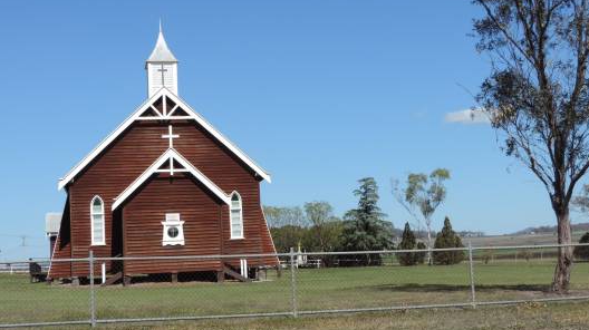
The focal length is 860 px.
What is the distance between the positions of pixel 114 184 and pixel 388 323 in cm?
2543

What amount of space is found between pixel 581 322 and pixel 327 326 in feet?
16.2

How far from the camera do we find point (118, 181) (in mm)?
40603

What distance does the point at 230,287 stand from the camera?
1331 inches

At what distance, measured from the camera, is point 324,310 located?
19417mm

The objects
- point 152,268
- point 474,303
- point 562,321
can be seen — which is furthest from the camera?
point 152,268

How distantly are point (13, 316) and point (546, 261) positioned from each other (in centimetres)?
4972

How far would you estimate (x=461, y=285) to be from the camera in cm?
2892

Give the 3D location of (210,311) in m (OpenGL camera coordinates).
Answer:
(-2.07, -3.60, -21.07)

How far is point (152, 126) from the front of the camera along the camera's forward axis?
41.2 meters

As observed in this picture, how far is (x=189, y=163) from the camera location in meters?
39.1

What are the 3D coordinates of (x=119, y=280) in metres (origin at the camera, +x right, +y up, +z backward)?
(-8.06, -5.33, -39.61)

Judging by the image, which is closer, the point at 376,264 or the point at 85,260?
the point at 85,260

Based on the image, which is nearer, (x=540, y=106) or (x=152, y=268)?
(x=540, y=106)

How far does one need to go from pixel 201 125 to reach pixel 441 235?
3037 cm

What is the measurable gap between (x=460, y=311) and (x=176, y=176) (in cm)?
2175

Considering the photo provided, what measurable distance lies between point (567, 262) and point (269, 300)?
28.2 feet

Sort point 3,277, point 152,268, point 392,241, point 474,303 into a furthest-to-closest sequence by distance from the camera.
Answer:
point 392,241 → point 3,277 → point 152,268 → point 474,303

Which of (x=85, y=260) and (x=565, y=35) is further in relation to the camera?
(x=565, y=35)

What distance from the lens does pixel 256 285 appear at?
34.0 meters

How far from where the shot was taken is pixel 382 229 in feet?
225

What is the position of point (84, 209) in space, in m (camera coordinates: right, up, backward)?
(-9.88, -2.07, -40.31)

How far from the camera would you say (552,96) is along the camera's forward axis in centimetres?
2481
